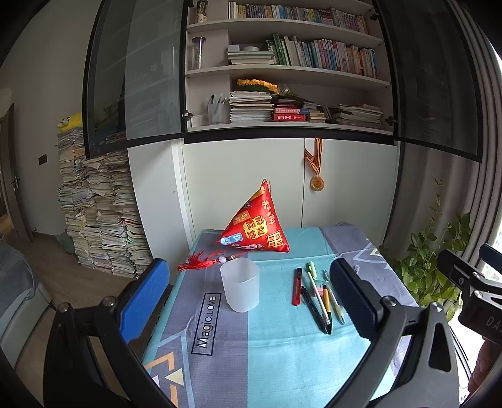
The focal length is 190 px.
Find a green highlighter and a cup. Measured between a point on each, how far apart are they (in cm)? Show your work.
Green highlighter: pixel (311, 268), depth ≈ 46.4 cm
Cup: pixel (239, 272), depth ≈ 38.3 cm
Offset in the image plane ≈ 18.1 cm
Depth offset = 46.4 − 38.3 = 8.1 cm
Distance = √(offset in the image plane² + depth offset²) = √(18.1² + 8.1²) = 19.8 cm
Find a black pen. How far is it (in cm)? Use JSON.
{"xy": [317, 318], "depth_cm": 32.7}
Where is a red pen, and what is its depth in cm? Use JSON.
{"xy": [297, 288], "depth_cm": 41.3}
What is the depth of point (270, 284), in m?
0.435
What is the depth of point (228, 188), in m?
0.839
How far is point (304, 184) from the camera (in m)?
0.830
